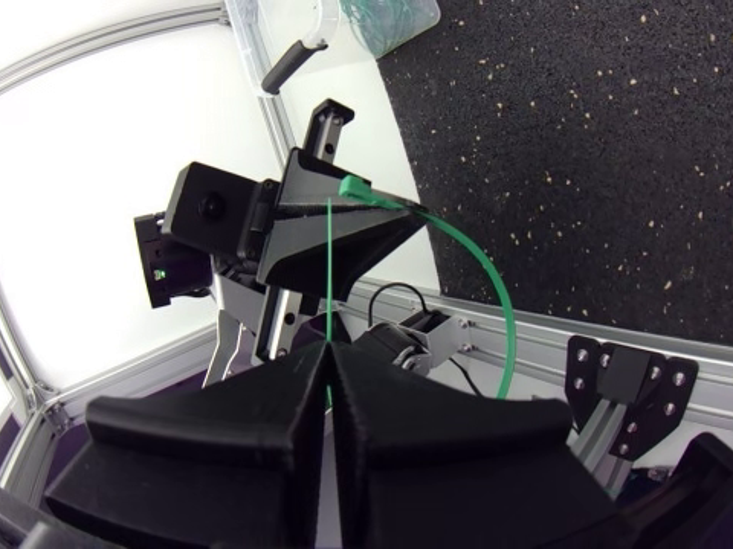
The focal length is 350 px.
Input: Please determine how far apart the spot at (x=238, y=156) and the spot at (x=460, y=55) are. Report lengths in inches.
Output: 21.5 in
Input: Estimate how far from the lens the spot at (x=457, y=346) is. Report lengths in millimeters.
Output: 477 mm
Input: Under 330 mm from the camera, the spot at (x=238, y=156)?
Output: no
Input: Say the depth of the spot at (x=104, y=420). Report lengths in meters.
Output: 0.033 m
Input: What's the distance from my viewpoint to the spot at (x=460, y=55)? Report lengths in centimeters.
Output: 31.4 cm
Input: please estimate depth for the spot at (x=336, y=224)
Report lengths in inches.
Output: 5.4 in
